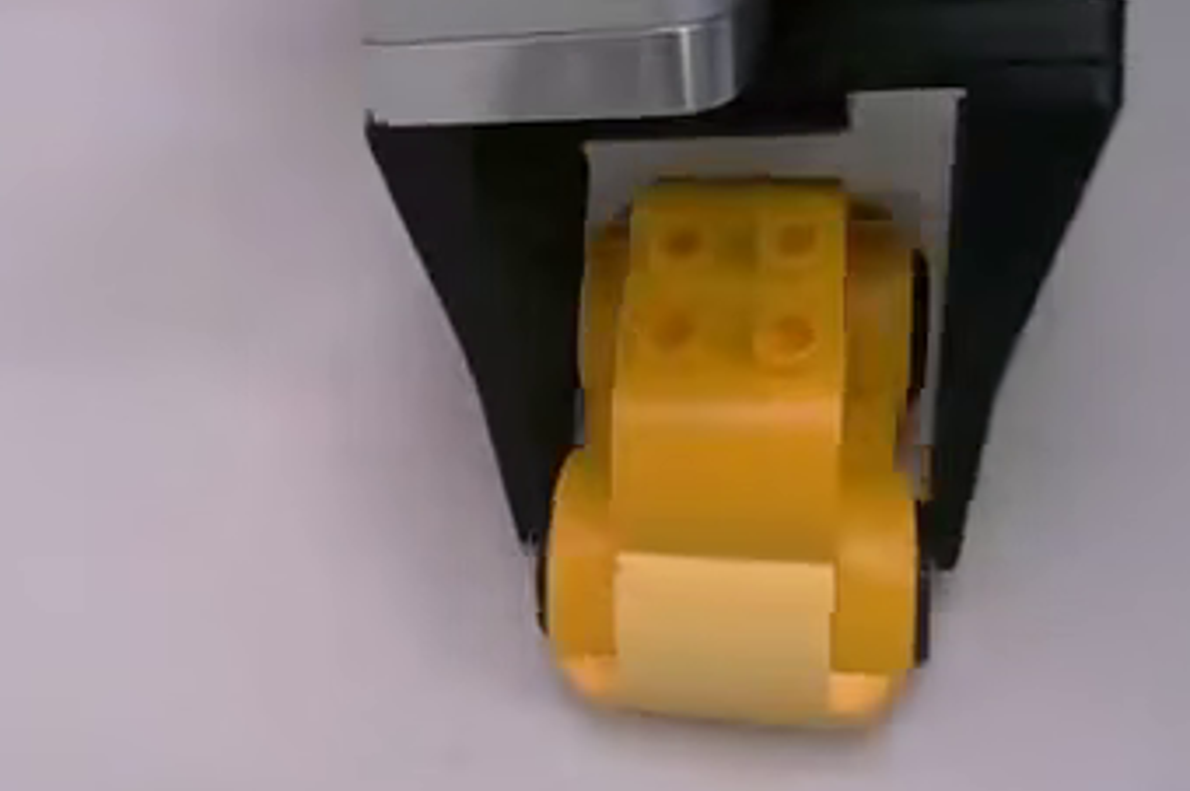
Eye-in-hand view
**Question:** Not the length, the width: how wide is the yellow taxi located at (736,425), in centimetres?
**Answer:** 5.3 centimetres

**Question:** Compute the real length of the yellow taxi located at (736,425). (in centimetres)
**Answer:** 8.2 centimetres

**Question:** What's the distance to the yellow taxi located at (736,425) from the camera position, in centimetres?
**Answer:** 19.3 centimetres

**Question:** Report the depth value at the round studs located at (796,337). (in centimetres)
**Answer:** 19.4 centimetres

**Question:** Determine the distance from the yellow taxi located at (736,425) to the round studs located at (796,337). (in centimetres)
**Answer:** 1.5 centimetres

